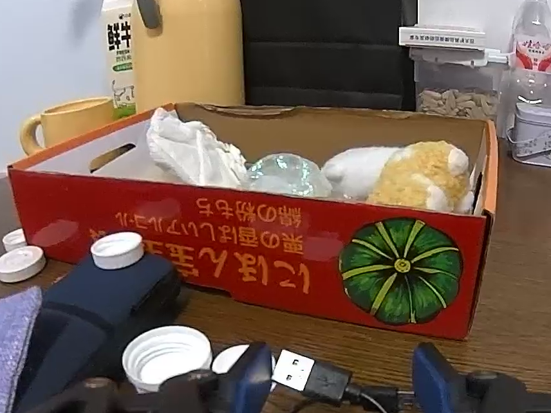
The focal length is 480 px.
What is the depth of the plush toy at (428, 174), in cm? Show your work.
True span ≈ 6.0 cm
Endpoints: (382, 169), (469, 179)
Span in the image = √((469 − 382)² + (179 − 169)²) = 88 px
Distance = focal length × true span ÷ span in the image = 480 × 6.0 ÷ 88 = 32.7 cm
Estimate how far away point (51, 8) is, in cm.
78.5
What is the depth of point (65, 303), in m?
0.205
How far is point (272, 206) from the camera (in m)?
0.227
